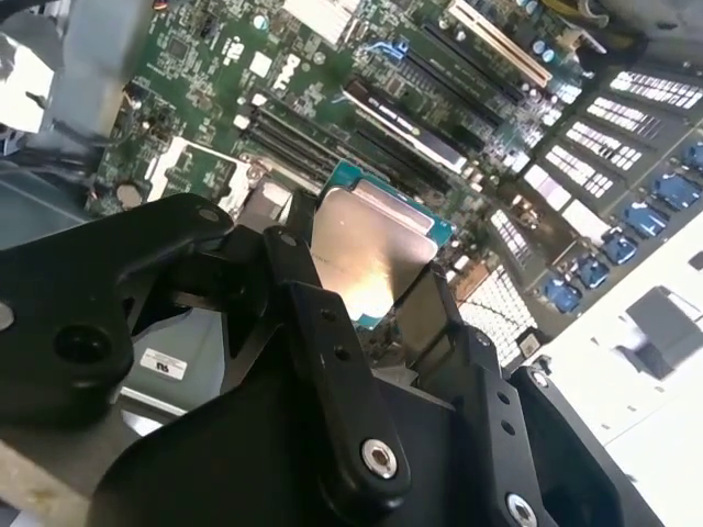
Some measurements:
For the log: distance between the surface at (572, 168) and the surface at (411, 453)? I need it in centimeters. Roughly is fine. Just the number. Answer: 28
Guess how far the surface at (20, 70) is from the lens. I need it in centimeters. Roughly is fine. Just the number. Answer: 23
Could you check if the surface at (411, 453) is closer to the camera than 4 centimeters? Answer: no
